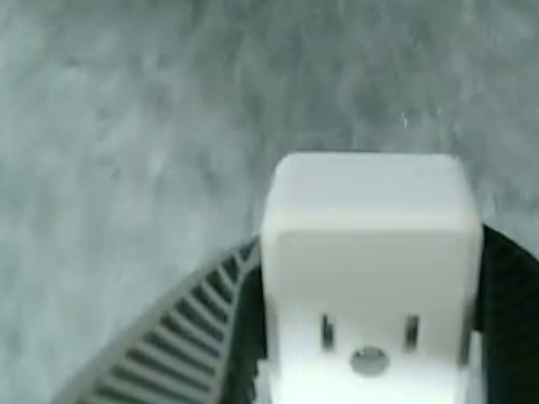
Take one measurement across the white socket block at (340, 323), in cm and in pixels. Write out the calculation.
Real size: about 3.1 cm
Edges: (268, 323), (470, 323)
Apparent size = 470 - 268 = 202 px
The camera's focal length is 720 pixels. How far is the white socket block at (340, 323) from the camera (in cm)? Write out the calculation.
Distance from the camera = focal length * real size / apparent size = 720 * 3.1 / 202 = 11.0 cm
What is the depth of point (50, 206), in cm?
18.7
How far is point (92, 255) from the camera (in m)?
0.191
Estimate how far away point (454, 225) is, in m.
0.106
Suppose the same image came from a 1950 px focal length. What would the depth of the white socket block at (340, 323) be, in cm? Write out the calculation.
Distance from the camera = focal length * real size / apparent size = 1950 * 3.1 / 202 = 29.9 cm
